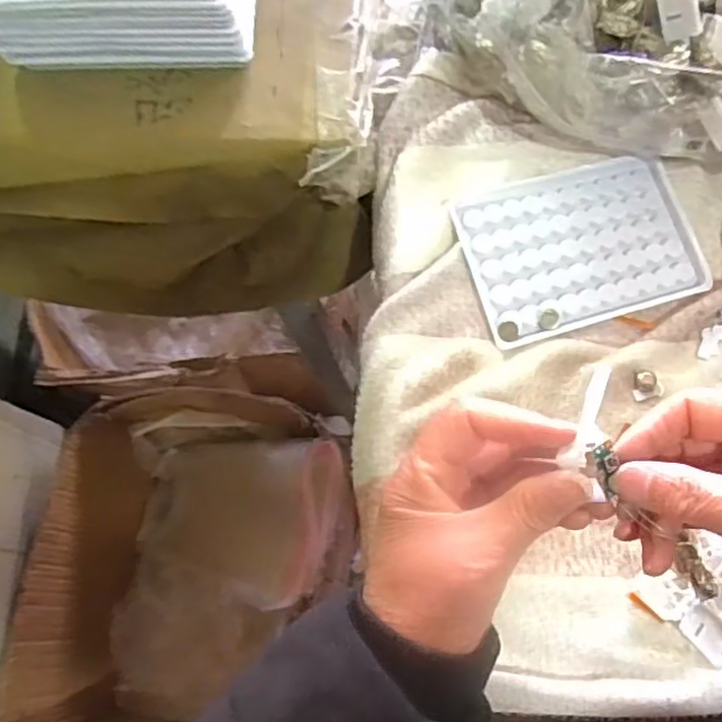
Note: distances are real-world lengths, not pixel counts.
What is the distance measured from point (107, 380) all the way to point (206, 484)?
0.697ft

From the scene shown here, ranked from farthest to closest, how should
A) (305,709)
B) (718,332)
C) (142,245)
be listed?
1. (142,245)
2. (718,332)
3. (305,709)

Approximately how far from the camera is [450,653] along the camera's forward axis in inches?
9.02

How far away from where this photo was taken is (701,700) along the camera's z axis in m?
0.269

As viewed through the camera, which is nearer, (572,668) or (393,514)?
(393,514)

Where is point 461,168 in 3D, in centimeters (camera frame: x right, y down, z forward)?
(6.2, -11.0, 40.1)

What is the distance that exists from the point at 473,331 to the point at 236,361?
22.64 inches

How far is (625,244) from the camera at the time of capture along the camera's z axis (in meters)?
0.371

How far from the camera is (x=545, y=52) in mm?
356

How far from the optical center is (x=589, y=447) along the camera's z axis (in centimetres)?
23.0

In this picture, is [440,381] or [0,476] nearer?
[440,381]

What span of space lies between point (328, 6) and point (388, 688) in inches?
14.48

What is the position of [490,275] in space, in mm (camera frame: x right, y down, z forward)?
(74, -46, 373)

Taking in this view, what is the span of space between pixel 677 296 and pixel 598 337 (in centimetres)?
5.5

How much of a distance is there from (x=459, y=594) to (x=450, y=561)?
12 mm

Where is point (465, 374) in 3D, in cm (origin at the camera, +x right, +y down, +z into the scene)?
(5.7, 0.8, 35.5)

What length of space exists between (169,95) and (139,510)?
0.716 m

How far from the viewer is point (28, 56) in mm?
415

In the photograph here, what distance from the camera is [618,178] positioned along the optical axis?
0.385m

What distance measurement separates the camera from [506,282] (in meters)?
0.370

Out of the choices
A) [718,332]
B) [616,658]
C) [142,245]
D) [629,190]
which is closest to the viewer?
[616,658]

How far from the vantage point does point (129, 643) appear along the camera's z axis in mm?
952

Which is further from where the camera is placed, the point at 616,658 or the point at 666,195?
the point at 666,195
